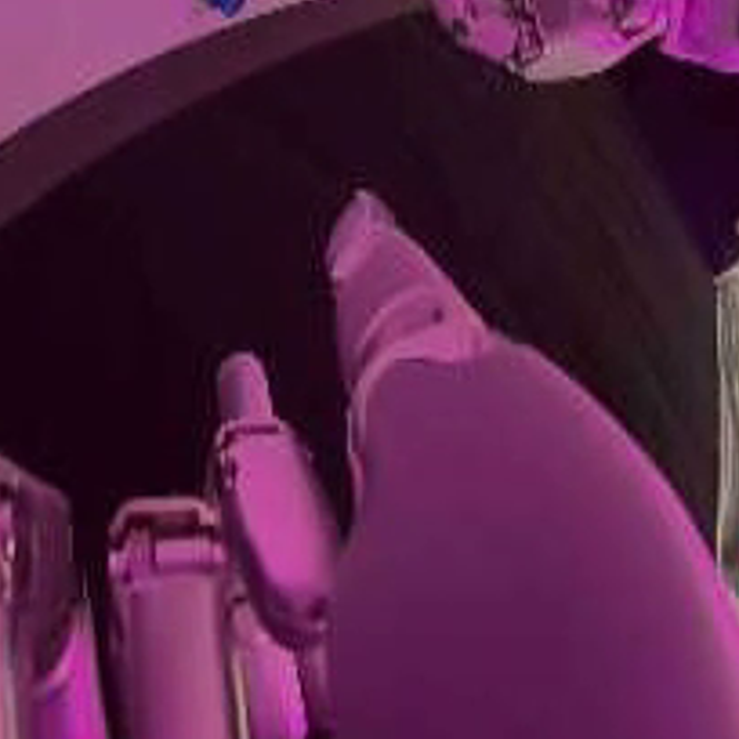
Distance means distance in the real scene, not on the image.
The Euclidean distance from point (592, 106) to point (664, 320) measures 0.80 m.
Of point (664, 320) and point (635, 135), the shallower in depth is point (664, 320).
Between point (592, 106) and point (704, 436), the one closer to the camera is point (704, 436).
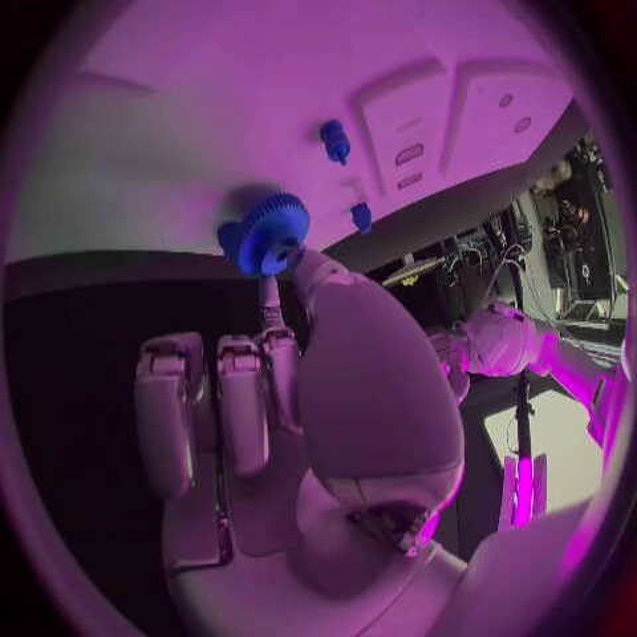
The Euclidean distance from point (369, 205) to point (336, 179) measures 0.07 m.
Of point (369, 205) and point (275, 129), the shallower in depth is point (275, 129).
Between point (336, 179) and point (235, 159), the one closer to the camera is point (235, 159).
